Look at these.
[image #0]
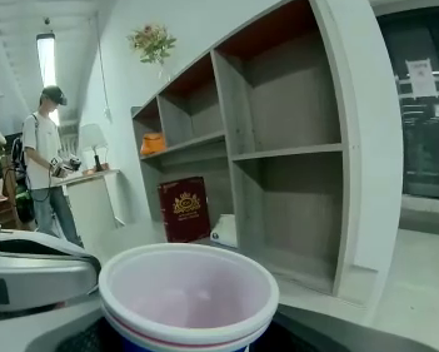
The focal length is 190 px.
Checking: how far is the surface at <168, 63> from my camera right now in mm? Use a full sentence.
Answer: The surface at <168, 63> sits 778 mm from the camera.
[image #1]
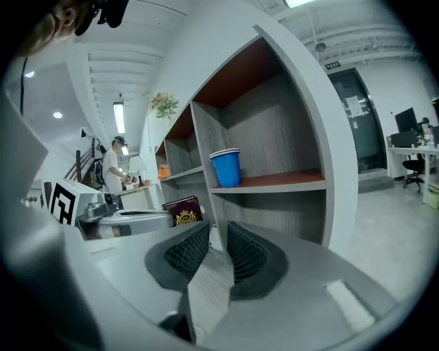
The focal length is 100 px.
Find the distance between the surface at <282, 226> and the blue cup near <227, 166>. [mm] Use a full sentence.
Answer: The Euclidean distance from the surface at <282, 226> to the blue cup near <227, 166> measures 256 mm.
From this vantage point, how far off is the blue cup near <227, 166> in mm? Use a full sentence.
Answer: In this image, the depth of the blue cup near <227, 166> is roughly 227 mm.
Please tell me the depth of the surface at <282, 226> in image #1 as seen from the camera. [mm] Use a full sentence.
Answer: The z-distance from the camera to the surface at <282, 226> in image #1 is 274 mm.
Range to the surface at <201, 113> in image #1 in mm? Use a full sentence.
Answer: In camera coordinates, the surface at <201, 113> in image #1 has a depth of 292 mm.
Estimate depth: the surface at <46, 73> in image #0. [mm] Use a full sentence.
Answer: From where the picture was taken, the surface at <46, 73> in image #0 is about 1788 mm away.
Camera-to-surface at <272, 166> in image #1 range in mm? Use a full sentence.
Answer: Judging by eye, the surface at <272, 166> in image #1 is 276 mm from the camera.
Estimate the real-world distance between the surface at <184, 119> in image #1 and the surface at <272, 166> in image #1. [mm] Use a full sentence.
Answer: The Euclidean distance from the surface at <184, 119> in image #1 to the surface at <272, 166> in image #1 measures 360 mm.
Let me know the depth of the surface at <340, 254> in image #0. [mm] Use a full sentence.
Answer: The distance from the camera to the surface at <340, 254> in image #0 is 307 mm.
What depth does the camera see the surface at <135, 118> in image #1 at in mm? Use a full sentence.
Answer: The depth of the surface at <135, 118> in image #1 is 2093 mm.
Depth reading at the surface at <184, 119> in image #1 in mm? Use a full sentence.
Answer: The surface at <184, 119> in image #1 lies at roughly 370 mm from the camera.
